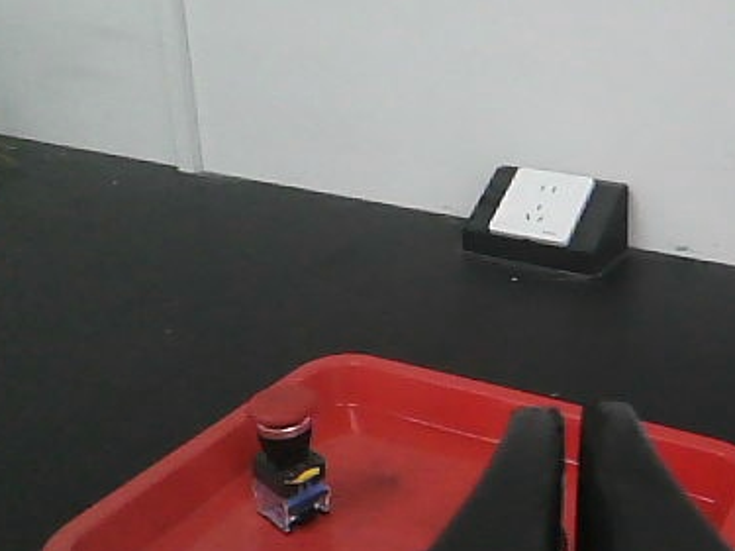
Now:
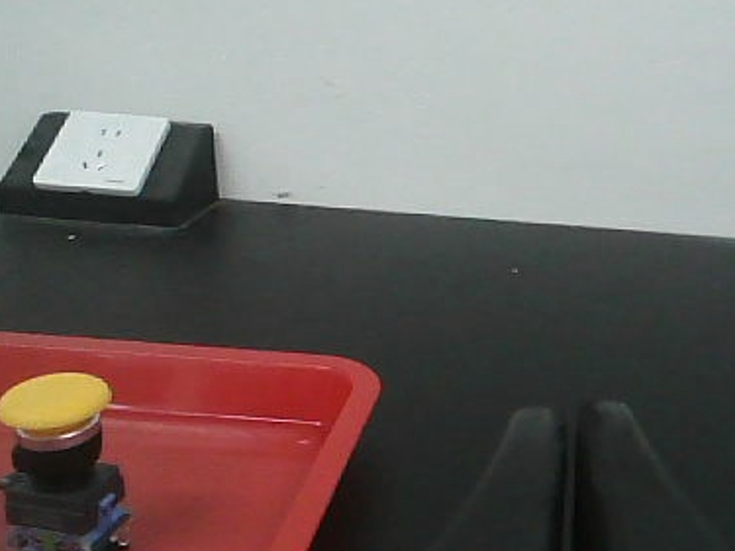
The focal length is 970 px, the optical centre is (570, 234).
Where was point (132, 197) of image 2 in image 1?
[562, 247]
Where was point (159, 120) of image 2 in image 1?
[586, 179]
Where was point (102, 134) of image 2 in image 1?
[542, 190]
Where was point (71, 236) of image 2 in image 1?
[514, 277]
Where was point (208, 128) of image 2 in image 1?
[624, 187]
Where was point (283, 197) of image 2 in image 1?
[682, 250]
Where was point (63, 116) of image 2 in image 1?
[513, 171]
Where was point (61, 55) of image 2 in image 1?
[514, 120]
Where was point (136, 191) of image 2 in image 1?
[565, 242]
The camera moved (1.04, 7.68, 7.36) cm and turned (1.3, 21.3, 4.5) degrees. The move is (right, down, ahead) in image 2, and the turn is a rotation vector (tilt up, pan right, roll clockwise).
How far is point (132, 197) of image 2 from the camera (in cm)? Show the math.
Match in image 1: (562, 247)
Lens distortion: small
Corrected for the turn = (562, 247) rotated by (-1.3, -21.3, -4.5) degrees = (185, 287)
Parallax in y = 287 - 197 = 90 px
Pixels from centre = 287 - 234 = 53 px
Depth = (focal length × move down - pixels from centre × move ahead) / parallax = (970 × 7.68 - 53 × 7.36) / 90 = (7449.6 - 390.08) / 90 = 7059.52 / 90 = 78.4 cm
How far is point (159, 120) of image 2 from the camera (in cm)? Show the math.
Match in image 1: (586, 179)
Lens distortion: small
Corrected for the turn = (586, 179) rotated by (-1.3, -21.3, -4.5) degrees = (207, 212)
Parallax in y = 212 - 120 = 92 px
Pixels from centre = 212 - 234 = -22 px
Depth = (focal length × move down - pixels from centre × move ahead) / parallax = (970 × 7.68 - (-22) × 7.36) / 92 = (7449.6 - (-161.92)) / 92 = 7611.52 / 92 = 82.7 cm
